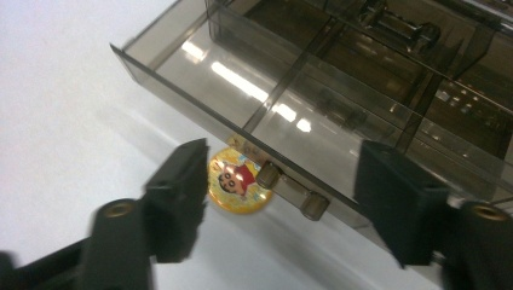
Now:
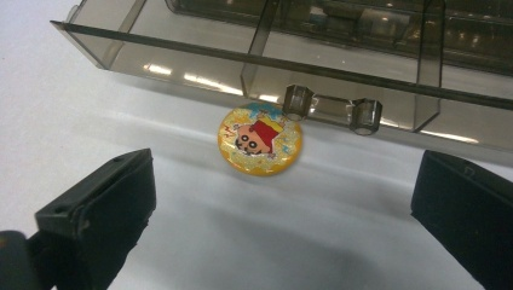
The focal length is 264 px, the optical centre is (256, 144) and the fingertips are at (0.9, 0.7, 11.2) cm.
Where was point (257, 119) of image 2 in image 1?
[243, 163]
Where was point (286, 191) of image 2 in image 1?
[244, 231]
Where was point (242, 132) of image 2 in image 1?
[227, 170]
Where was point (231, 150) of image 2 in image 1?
[213, 182]
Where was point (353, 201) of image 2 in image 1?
[292, 258]
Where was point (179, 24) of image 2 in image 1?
[214, 54]
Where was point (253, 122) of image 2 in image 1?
[239, 165]
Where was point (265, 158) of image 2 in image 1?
[237, 199]
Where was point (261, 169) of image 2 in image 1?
[231, 206]
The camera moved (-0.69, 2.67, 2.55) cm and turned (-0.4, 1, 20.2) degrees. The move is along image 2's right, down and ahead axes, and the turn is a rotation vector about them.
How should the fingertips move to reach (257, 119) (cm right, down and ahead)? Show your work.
Same point in image 1: (243, 163)
Lens distortion: small
Without the rotation = (243, 163) rotated by (0.4, -1, -20.2) degrees = (246, 165)
Parallax in y = 165 - 119 = 46 px
Pixels from centre = 165 - 144 = 21 px
Depth = (focal length * move down - pixels from centre * move ahead) / parallax = (264 * 2.67 - 21 * 2.55) / 46 = (704.88 - 53.55) / 46 = 651.33 / 46 = 14.2 cm
Right of the camera = (x - centre x) * depth / focal length = (257 - 256) * 14.2 / 264 = 0.1 cm
Down from the camera = (y - centre y) * depth / focal length = (119 - 144) * 14.2 / 264 = -1.3 cm
Offset = (right, down, depth) - fingertips = (0.1, -1.3, 14.2) - (0.9, 0.7, 11.2) = (-0.8, -2.0, 3.0) cm
Is that point where the fingertips would close? no
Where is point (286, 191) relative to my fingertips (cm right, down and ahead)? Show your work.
Same point in image 1: (244, 231)
Lens distortion: small
Without the rotation = (244, 231) rotated by (0.4, -1, -20.2) degrees = (270, 229)
Parallax in y = 229 - 191 = 38 px
Pixels from centre = 229 - 144 = 85 px
Depth = (focal length * move down - pixels from centre * move ahead) / parallax = (264 * 2.67 - 85 * 2.55) / 38 = (704.88 - 216.75) / 38 = 488.13 / 38 = 12.8 cm
Right of the camera = (x - centre x) * depth / focal length = (286 - 256) * 12.8 / 264 = 1.5 cm
Down from the camera = (y - centre y) * depth / focal length = (191 - 144) * 12.8 / 264 = 2.3 cm
Offset = (right, down, depth) - fingertips = (1.5, 2.3, 12.8) - (0.9, 0.7, 11.2) = (0.6, 1.6, 1.6) cm
Is that point where the fingertips would close? no
